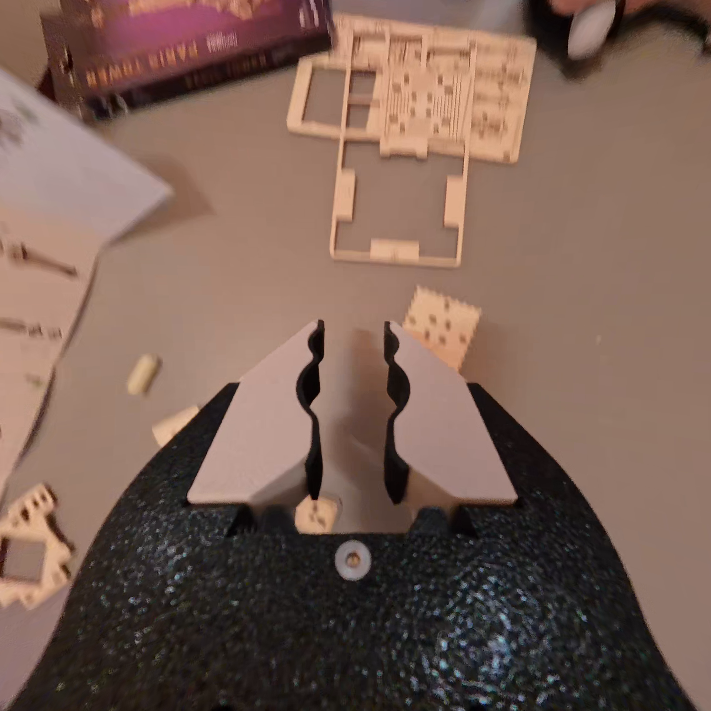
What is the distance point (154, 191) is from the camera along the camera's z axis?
7.21 inches

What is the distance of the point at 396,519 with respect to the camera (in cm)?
19.8

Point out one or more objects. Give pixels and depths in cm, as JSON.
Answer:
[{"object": "larger parts sheet", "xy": [496, 88], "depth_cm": 21.2}, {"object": "purple box", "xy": [184, 50], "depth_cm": 20.6}, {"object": "square toothed wooden plate", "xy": [442, 327], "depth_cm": 20.4}, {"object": "grey tabletop", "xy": [577, 307], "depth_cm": 20.2}]

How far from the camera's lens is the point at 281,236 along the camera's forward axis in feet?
0.701

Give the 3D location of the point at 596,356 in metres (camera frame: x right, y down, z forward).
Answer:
(0.161, 0.001, 0.200)

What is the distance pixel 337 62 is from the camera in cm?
21.7

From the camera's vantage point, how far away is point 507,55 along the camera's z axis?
0.702 ft

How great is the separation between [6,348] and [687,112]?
48.4 cm

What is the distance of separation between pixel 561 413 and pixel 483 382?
55 millimetres

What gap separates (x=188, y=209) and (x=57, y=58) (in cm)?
15.2

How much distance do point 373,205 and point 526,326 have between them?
0.136 meters

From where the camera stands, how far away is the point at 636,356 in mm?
199

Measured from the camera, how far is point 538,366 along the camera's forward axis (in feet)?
0.659

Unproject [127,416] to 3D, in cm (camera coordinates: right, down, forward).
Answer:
(-16.0, 4.3, 20.9)

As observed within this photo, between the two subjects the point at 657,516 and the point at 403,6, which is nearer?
the point at 657,516

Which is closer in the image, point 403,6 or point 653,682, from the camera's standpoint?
point 653,682

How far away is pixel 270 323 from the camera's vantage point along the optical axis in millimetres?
210

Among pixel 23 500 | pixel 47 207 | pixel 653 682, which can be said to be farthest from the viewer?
pixel 23 500
